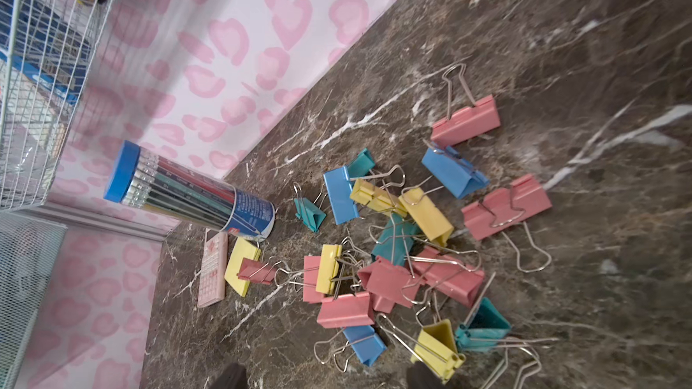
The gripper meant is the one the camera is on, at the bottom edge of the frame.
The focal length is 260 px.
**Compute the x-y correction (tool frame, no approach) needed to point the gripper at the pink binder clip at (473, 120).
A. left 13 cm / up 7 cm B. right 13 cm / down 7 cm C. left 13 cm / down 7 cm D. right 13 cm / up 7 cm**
D

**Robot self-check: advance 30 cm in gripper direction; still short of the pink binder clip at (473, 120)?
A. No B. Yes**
A

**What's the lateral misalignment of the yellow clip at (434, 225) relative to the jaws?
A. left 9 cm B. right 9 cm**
B

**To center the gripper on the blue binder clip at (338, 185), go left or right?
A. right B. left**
A

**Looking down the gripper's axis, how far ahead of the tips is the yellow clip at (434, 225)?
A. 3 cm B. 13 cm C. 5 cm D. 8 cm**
B

